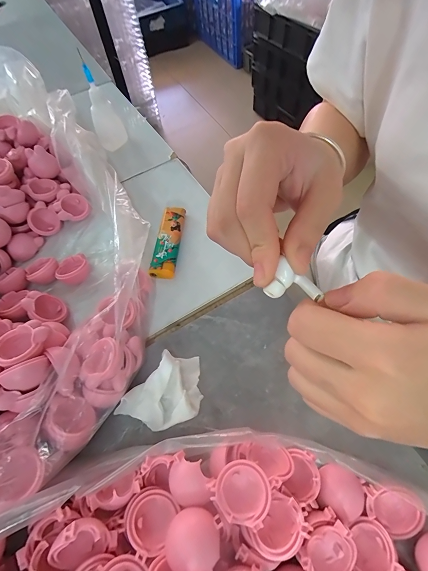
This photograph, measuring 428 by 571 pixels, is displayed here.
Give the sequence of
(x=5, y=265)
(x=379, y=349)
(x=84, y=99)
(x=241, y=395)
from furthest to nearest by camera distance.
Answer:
1. (x=84, y=99)
2. (x=5, y=265)
3. (x=241, y=395)
4. (x=379, y=349)

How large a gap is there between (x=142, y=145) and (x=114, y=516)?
0.373 metres

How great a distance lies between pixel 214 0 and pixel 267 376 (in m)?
2.552

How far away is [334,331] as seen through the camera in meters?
0.131

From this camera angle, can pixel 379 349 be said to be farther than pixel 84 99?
No

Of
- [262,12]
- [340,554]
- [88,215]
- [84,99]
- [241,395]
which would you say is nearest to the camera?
[340,554]

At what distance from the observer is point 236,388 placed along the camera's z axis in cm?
22.3

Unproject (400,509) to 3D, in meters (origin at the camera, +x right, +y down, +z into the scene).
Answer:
(0.110, 0.132, 0.174)

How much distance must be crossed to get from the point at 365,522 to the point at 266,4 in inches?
66.33

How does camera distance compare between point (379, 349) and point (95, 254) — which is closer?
point (379, 349)

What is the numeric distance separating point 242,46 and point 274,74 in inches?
28.71

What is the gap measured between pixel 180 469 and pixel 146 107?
1834 mm

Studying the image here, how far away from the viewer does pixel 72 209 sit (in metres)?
0.305

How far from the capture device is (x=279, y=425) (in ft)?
0.693

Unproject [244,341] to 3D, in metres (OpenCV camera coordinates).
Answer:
(0.025, 0.045, 0.240)

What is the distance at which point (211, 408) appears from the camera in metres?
0.218

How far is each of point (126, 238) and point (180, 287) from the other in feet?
0.205

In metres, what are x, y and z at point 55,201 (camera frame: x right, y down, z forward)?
(-0.164, -0.087, 0.306)

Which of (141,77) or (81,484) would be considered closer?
(81,484)

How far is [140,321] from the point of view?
23.7 centimetres

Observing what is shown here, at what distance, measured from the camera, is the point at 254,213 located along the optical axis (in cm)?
14.8

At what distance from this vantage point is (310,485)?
180 millimetres

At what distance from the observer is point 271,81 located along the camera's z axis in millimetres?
1475
